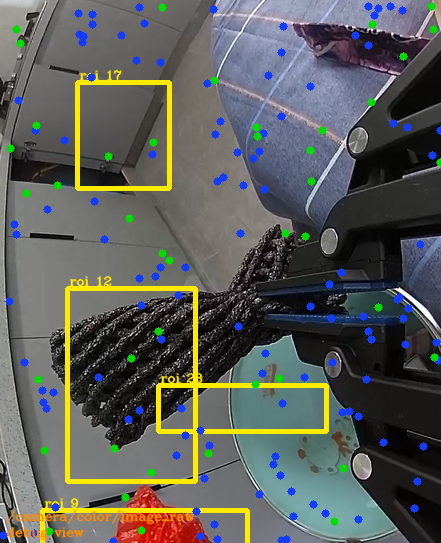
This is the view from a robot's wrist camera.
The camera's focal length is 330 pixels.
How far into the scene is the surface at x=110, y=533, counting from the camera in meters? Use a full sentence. Measured from the camera, the surface at x=110, y=533 is 0.407 m away.
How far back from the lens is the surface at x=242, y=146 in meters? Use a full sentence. Measured from the camera, the surface at x=242, y=146 is 0.297 m away.
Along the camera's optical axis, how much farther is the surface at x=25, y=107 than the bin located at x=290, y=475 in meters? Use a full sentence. Relative to the camera, the surface at x=25, y=107 is deeper than the bin located at x=290, y=475 by 0.972 m.
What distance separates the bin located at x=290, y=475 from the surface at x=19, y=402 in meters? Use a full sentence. The direct distance between the bin located at x=290, y=475 and the surface at x=19, y=402 works out to 0.517 m.
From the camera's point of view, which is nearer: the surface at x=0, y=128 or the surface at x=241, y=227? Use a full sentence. Of the surface at x=0, y=128 and the surface at x=241, y=227, nearest the camera position is the surface at x=241, y=227.
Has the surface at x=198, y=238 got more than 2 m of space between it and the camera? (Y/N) N
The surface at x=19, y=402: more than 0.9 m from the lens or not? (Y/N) N
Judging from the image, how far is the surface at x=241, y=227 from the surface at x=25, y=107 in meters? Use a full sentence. Measured in 3D, the distance from the surface at x=241, y=227 to the surface at x=25, y=107 is 1.201 m.
